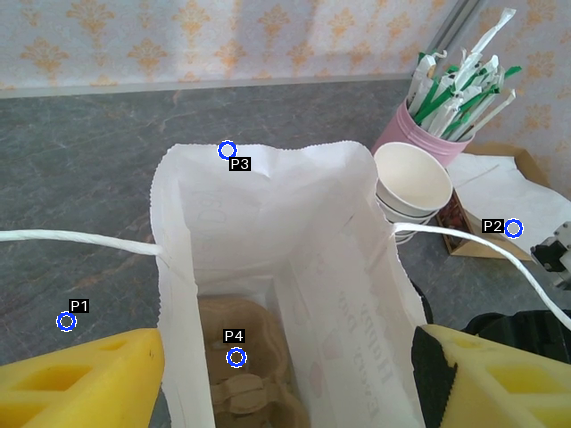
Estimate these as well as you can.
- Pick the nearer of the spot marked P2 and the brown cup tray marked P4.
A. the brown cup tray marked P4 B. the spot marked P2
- A
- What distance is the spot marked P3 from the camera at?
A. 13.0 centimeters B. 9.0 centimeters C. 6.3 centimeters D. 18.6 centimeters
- D
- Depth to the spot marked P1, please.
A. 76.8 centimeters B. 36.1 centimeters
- B
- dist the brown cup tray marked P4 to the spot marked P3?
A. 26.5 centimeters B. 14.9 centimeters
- A
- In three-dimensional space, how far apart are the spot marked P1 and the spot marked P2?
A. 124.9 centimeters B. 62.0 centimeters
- B
